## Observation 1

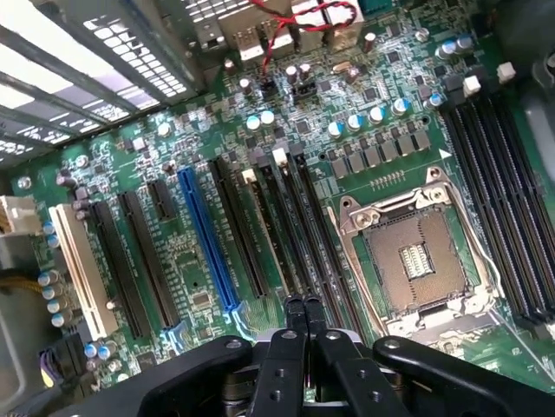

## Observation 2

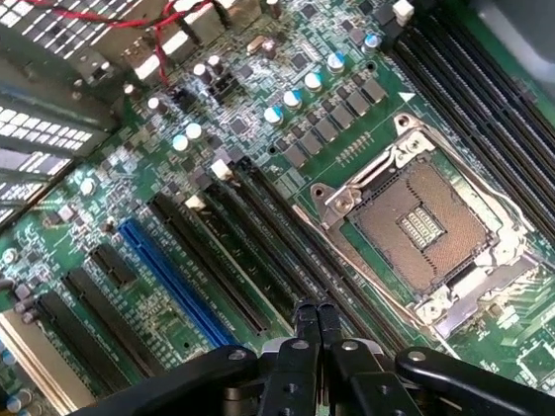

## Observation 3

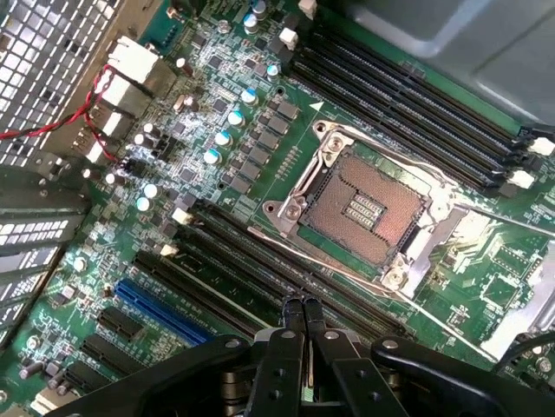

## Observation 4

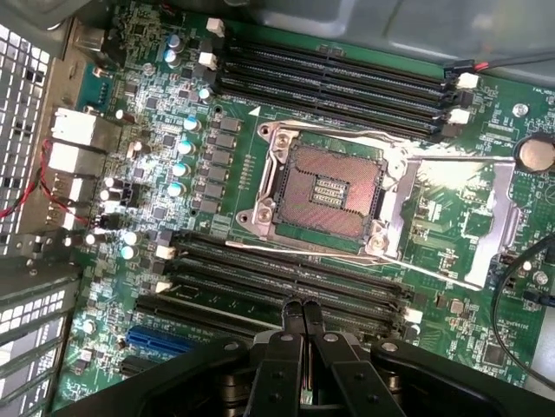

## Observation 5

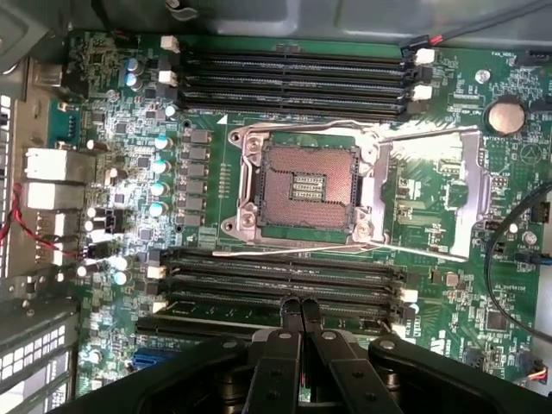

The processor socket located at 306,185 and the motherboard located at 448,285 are 10.4 cm apart.
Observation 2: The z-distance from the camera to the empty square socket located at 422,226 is 19.6 cm.
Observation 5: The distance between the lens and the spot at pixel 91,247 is 20.3 cm.
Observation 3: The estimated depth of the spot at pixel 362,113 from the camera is 19.4 cm.
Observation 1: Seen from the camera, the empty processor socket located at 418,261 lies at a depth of 20.7 cm.
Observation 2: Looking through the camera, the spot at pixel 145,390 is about 8.7 cm away.
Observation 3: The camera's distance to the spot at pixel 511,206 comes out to 19.4 cm.
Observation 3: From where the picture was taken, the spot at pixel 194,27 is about 20.6 cm away.
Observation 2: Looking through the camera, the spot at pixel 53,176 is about 20.6 cm away.
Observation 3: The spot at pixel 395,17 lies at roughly 18.3 cm from the camera.
